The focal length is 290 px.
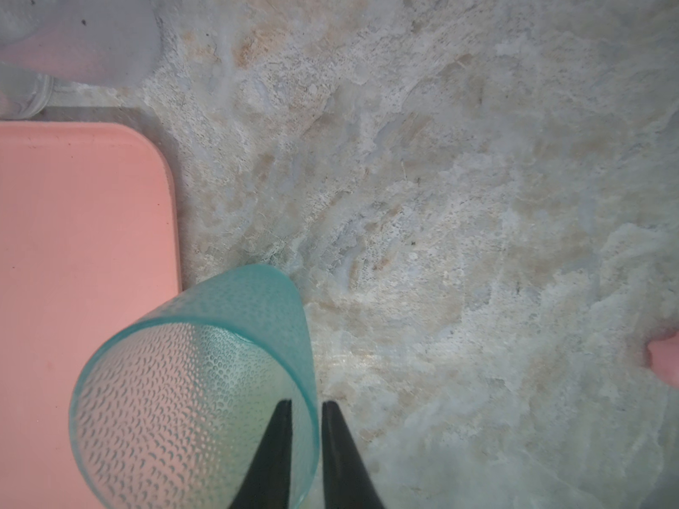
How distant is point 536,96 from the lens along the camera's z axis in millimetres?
189

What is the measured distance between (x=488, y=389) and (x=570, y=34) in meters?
0.219

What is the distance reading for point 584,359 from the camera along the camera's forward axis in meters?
0.226

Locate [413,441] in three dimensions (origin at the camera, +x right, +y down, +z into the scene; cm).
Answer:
(5.5, 13.5, 22.8)

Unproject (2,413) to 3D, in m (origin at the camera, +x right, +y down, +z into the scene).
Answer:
(-0.258, 0.115, 0.190)

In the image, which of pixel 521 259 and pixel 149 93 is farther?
pixel 521 259

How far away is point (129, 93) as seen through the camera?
0.539 ft

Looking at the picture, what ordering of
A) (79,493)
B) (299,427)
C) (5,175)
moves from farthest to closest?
(79,493)
(5,175)
(299,427)

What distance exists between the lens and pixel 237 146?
0.579 ft

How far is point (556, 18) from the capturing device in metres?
0.182

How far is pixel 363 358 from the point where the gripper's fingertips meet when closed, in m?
0.123

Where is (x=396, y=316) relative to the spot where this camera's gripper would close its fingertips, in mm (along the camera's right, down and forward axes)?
(50, -9, 114)

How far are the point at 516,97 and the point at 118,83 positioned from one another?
23.8cm

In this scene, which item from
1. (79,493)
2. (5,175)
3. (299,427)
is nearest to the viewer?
(299,427)

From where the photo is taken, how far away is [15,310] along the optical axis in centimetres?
17.7

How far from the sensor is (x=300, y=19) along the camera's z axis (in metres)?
0.168

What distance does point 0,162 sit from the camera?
0.159 metres

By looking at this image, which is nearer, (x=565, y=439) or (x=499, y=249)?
(x=499, y=249)

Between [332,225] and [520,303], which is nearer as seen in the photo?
[332,225]

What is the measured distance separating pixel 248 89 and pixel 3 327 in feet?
0.770

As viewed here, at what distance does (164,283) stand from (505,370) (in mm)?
250

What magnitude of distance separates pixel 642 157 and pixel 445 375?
180 mm

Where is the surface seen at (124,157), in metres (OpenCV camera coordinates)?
(-0.136, -0.058, 0.167)

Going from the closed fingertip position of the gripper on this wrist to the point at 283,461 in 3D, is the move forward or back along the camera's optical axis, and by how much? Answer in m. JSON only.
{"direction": "back", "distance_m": 0.025}

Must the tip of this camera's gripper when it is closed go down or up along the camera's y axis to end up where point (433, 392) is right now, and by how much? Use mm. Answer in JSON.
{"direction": "down", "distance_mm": 46}

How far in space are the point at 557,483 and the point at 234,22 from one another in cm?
38.5

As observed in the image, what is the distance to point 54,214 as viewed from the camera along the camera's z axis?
6.62 inches
